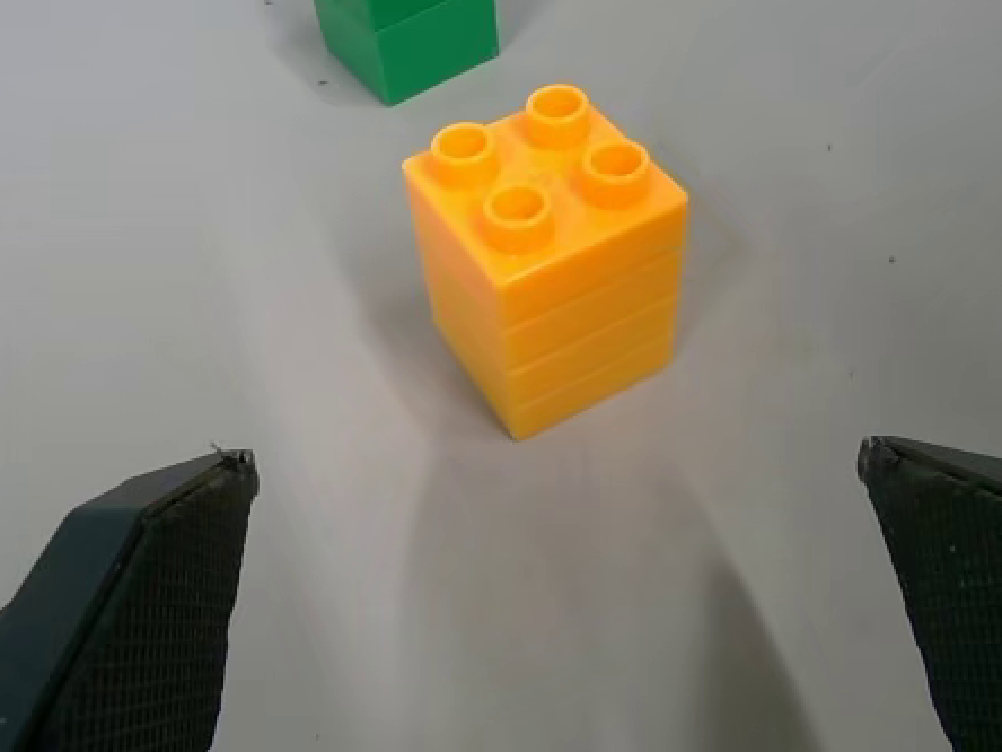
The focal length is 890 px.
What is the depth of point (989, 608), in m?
0.077
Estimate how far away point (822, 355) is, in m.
0.156
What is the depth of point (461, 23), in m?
0.200
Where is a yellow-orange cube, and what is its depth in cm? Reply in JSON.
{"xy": [545, 217], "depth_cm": 12.5}
